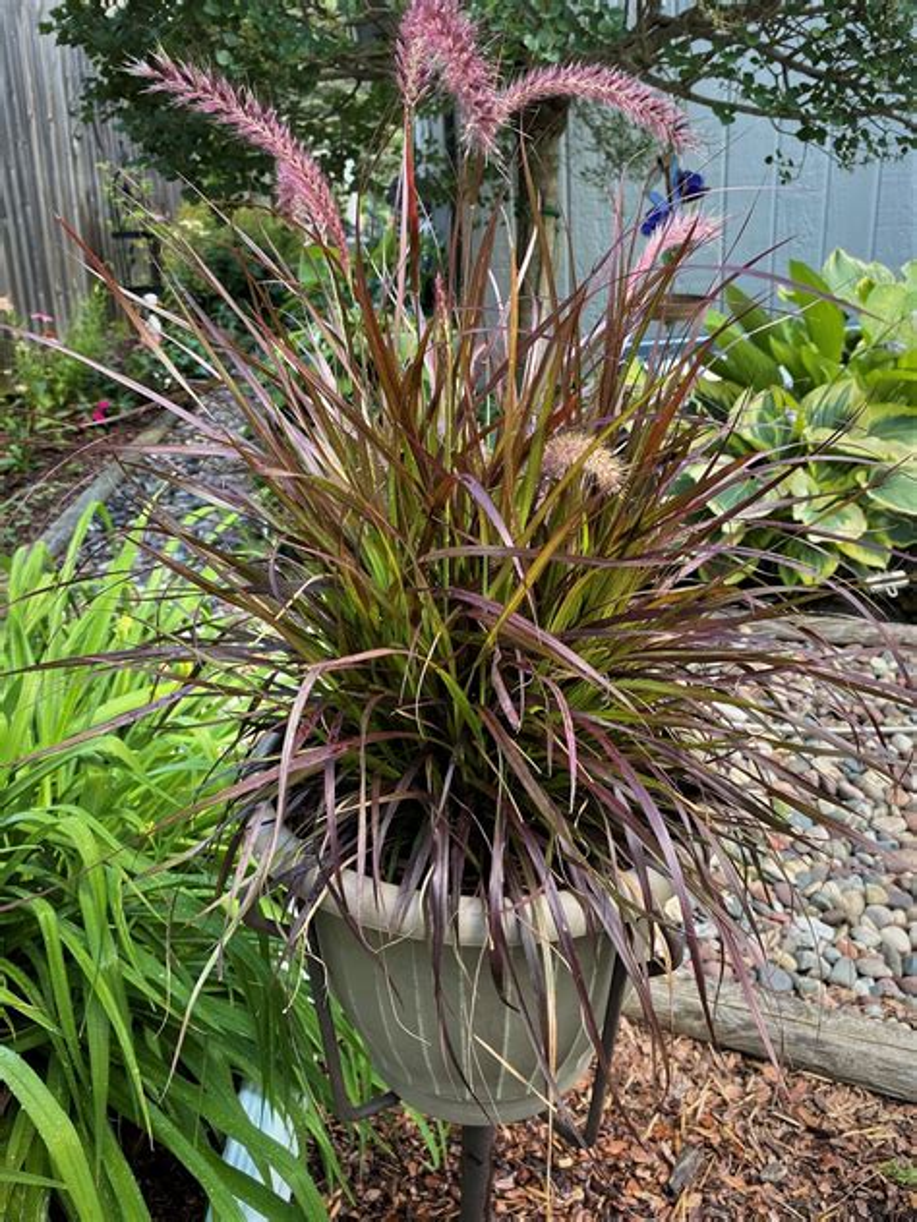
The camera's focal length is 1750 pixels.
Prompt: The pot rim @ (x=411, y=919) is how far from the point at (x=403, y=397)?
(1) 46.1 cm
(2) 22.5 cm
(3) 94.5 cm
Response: (1) 46.1 cm

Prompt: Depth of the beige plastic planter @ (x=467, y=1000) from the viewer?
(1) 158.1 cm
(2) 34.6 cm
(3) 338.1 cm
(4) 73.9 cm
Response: (1) 158.1 cm

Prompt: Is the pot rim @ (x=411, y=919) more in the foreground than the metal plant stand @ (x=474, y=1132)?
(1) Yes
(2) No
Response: (1) Yes

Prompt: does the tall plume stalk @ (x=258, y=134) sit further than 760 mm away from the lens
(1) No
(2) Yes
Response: (2) Yes

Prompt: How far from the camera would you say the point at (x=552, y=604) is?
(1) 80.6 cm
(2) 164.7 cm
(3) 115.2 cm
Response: (2) 164.7 cm

